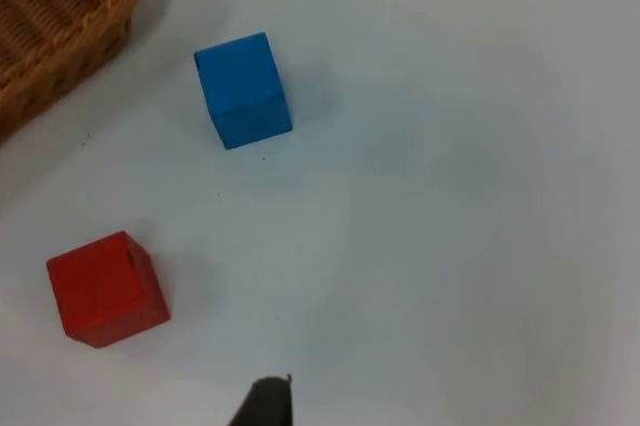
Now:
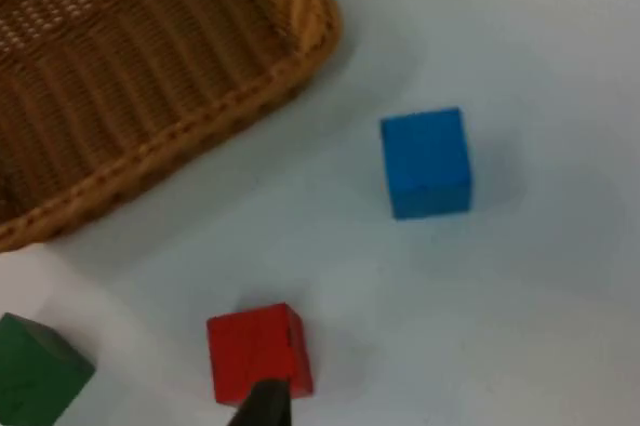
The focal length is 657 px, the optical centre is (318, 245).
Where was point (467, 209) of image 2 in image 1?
[289, 129]
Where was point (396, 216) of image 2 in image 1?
[225, 146]
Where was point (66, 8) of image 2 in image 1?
out of view
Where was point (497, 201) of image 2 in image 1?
[316, 120]
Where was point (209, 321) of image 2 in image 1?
[48, 262]
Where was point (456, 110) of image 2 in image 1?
[263, 35]
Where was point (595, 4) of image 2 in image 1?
out of view
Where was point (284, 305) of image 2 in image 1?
[123, 233]
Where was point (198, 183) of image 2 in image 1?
[29, 148]
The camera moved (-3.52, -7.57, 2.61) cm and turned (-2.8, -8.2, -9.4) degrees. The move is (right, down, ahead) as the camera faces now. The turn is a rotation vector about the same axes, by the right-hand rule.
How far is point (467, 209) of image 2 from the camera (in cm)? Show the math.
Same point in image 1: (289, 129)
Lens distortion: small
Corrected for the turn = (289, 129) rotated by (2.8, 8.2, 9.4) degrees = (405, 99)
Shift in y = 99 - 209 = -110 px
Pixels from centre = 99 - 245 = -146 px
Depth = (focal length × move down - pixels from centre × move ahead) / shift = (657 × (-7.57) - (-146) × 2.61) / (-110) = (-4973.49 - (-381.06)) / (-110) = -4592.43 / (-110) = 41.7 cm
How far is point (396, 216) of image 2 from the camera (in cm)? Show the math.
Same point in image 1: (225, 146)
Lens distortion: small
Corrected for the turn = (225, 146) rotated by (2.8, 8.2, 9.4) degrees = (339, 108)
Shift in y = 108 - 216 = -108 px
Pixels from centre = 108 - 245 = -137 px
Depth = (focal length × move down - pixels from centre × move ahead) / shift = (657 × (-7.57) - (-137) × 2.61) / (-108) = (-4973.49 - (-357.57)) / (-108) = -4615.92 / (-108) = 42.7 cm
